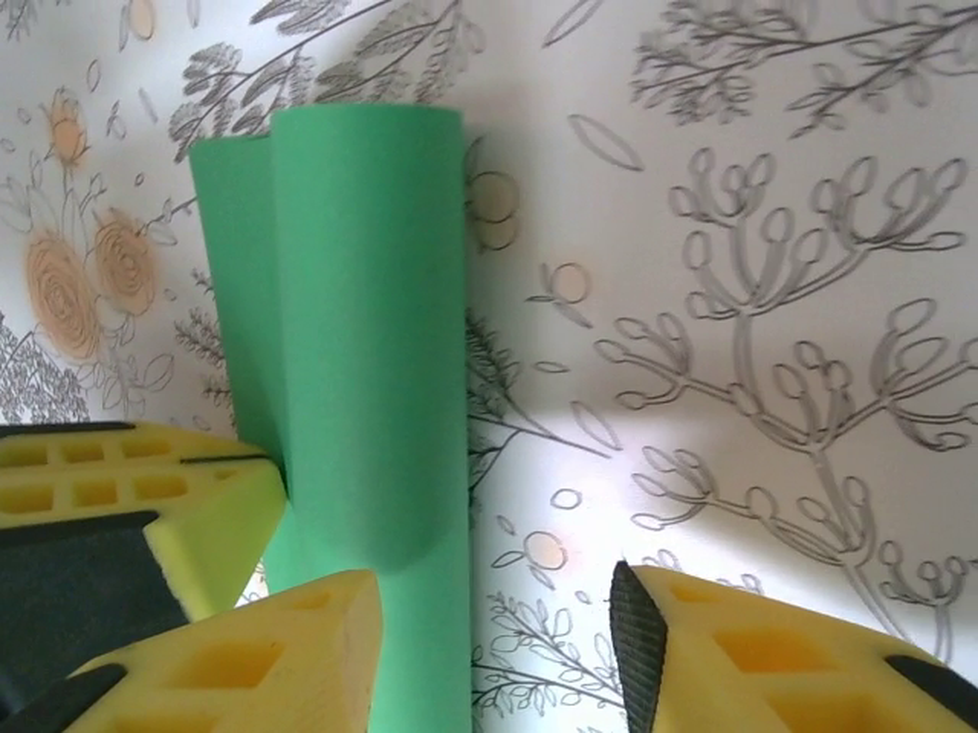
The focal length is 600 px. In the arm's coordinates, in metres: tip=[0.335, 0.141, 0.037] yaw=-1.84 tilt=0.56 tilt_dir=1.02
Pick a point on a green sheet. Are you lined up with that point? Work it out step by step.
Green sheet: at (364, 327)
Spot straight below the gripper: (569, 515)
Error right in the image ≈ -0.025 m
Error up in the image ≈ 0.040 m
Image right, in the arm's axes = (cos(yaw), sin(yaw)) = (cos(-1.84), sin(-1.84)) = (-0.266, -0.964)
Image up, in the arm's axes = (-sin(yaw), cos(yaw)) = (0.964, -0.266)
Move = error right · image right + error up · image up = -0.025 · (-0.266, -0.964) + 0.040 · (0.964, -0.266) = (0.045, 0.013) m
Goal = tip + move = (0.335, 0.141) + (0.045, 0.013) = (0.380, 0.154) m
Length of the move = √(0.045² + 0.013²) = 0.047 m
Lined up (within 0.02 m)? 0.047 ≥ 0.02, so no
